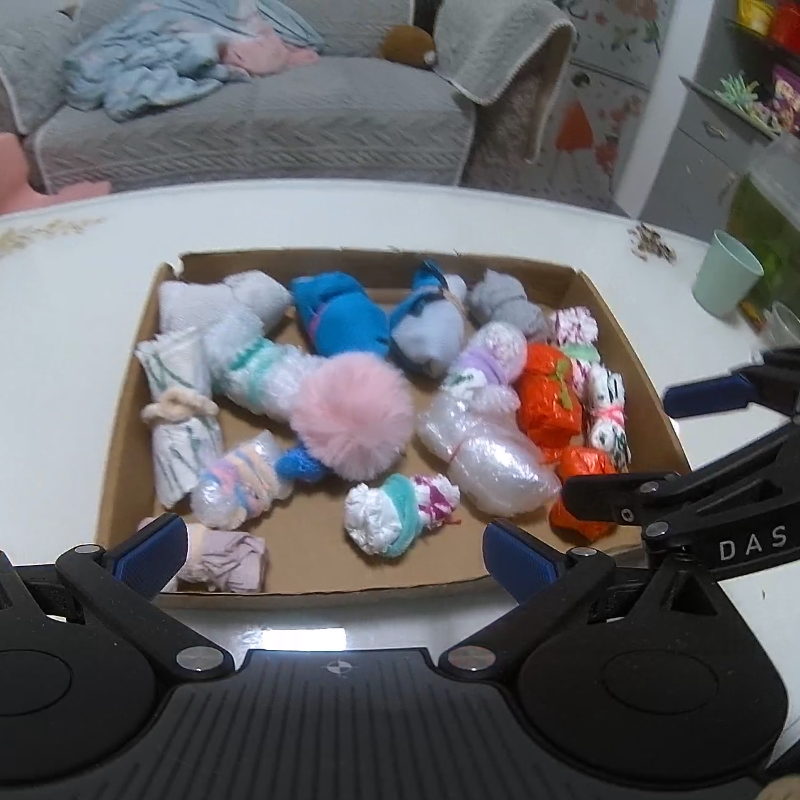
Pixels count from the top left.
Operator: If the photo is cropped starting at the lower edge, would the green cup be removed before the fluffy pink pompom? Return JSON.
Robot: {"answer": "no"}
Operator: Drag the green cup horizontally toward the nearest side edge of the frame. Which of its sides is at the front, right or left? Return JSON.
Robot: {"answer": "right"}
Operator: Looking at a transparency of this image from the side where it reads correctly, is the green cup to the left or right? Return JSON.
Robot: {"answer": "right"}
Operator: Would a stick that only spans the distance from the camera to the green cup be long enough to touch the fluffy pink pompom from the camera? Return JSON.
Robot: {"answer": "yes"}
